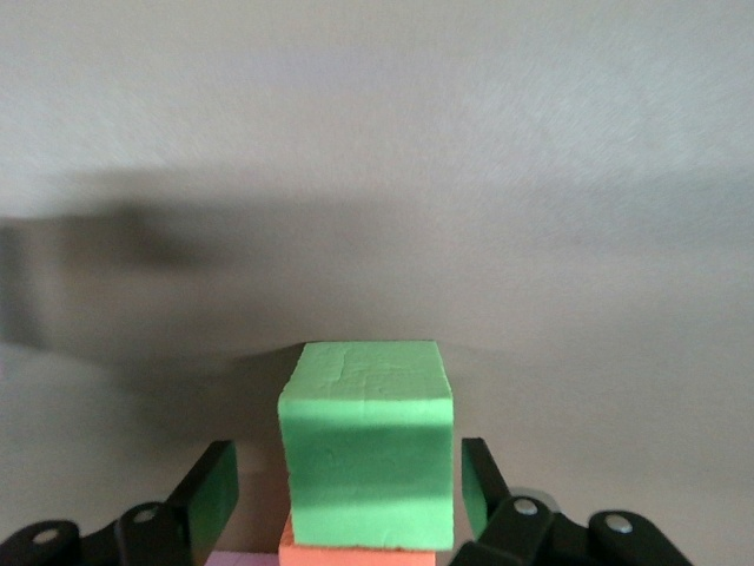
Query: Could you tell me the side and height adjustment to line the gripper up with the green block located at column 365, row 407?
(A) right 6 mm, then down 21 mm
(B) right 6 mm, then up 21 mm
Result: B
Query: Checking: how far is the green block located at column 365, row 407 from my camera right now?
(A) 50 mm
(B) 72 mm
(C) 149 mm
(D) 103 mm
Result: C
